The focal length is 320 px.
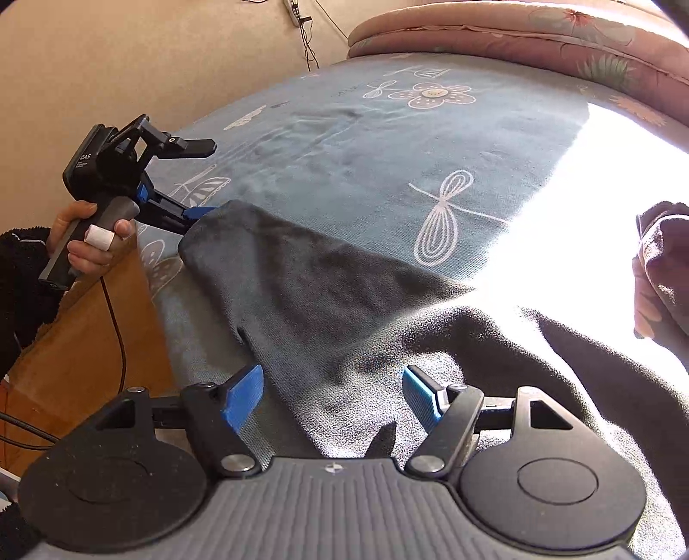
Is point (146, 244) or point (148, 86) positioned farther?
point (148, 86)

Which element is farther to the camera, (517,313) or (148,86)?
(148,86)

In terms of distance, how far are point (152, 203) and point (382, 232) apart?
0.217 m

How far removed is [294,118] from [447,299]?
1.609 ft

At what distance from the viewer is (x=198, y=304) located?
0.254 m

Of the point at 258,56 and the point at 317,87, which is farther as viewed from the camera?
the point at 258,56

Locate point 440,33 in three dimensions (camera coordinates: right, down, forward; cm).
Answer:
(33.1, -81.1, 70.5)

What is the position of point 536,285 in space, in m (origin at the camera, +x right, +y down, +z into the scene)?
(0.138, -0.007, 0.188)

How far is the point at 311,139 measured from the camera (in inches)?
16.94

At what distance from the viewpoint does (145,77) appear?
3.257 feet

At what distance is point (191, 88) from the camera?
1145 millimetres

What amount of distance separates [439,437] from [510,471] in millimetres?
19

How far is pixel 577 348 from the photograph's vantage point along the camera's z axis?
0.140 meters

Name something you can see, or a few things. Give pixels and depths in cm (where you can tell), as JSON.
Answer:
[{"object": "folded pink floral quilt", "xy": [538, 34]}, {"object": "blue-grey bedspread", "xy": [387, 142], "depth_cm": 36.8}, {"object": "dark grey garment", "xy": [327, 297], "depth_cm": 22.1}]

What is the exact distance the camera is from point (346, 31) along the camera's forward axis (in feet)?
4.462

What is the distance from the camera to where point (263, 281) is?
0.248m

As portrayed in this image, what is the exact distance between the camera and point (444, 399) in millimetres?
88

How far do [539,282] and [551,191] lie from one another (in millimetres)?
121
